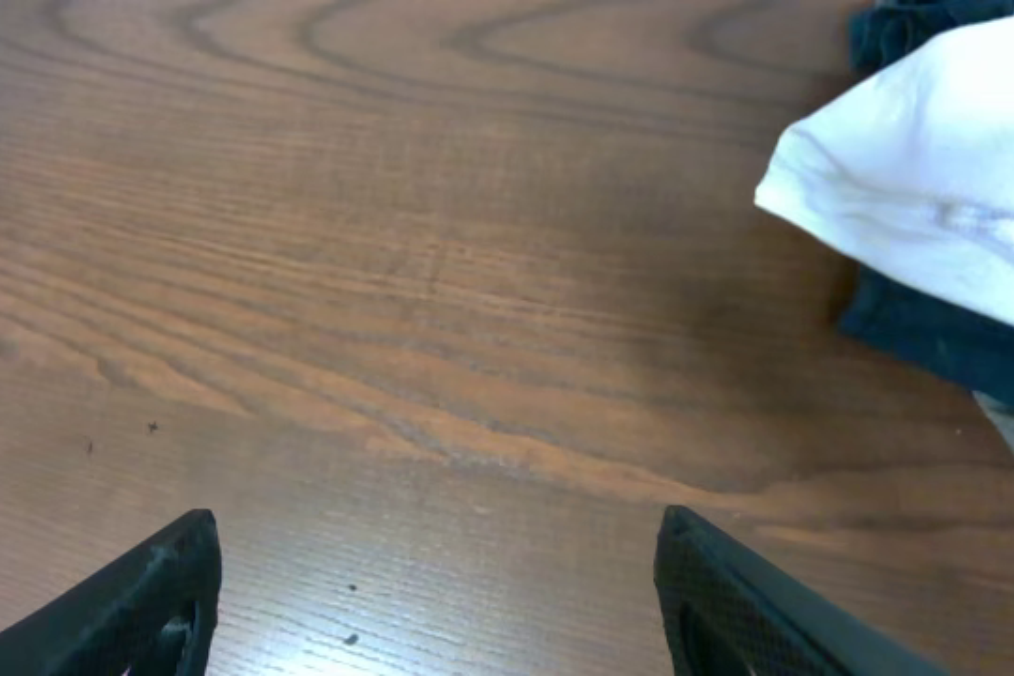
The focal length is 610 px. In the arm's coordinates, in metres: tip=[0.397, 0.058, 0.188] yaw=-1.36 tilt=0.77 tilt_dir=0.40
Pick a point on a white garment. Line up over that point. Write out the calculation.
White garment: at (904, 171)
Going straight down, the gripper lands at: (513, 549)
Offset right in the picture ≈ 0.158 m
Offset up in the picture ≈ 0.136 m
Picture right, in the arm's axes = (cos(yaw), sin(yaw)) = (cos(-1.36), sin(-1.36)) = (0.209, -0.978)
Picture up, in the arm's axes = (-sin(yaw), cos(yaw)) = (0.978, 0.209)
Move = offset right × picture right + offset up × picture up = 0.158 × (0.209, -0.978) + 0.136 × (0.978, 0.209) = (0.166, -0.126) m
Goal = tip + move = (0.397, 0.058) + (0.166, -0.126) = (0.563, -0.068) m
Length of the move = √(0.166² + (-0.126)²) = 0.208 m
Already lined up (within 0.02 m)? 0.208 ≥ 0.02, so no
